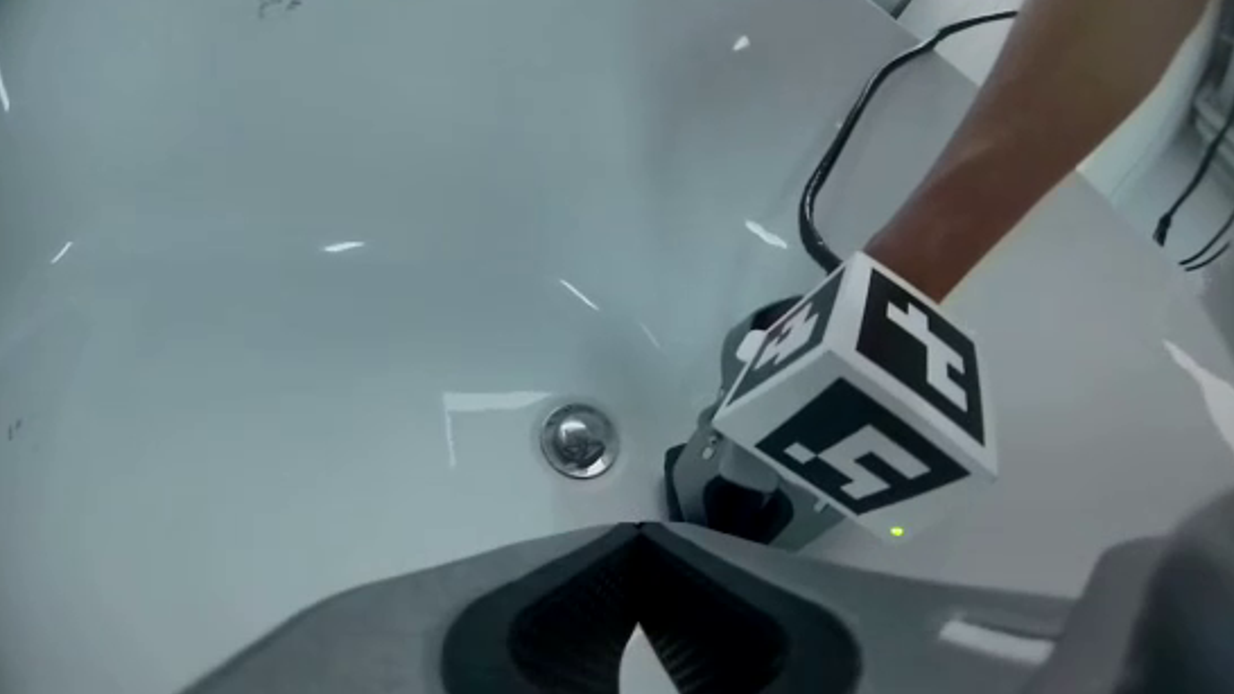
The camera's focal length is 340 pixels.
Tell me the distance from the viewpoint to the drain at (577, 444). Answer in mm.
about 283 mm
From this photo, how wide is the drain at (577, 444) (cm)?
about 7 cm
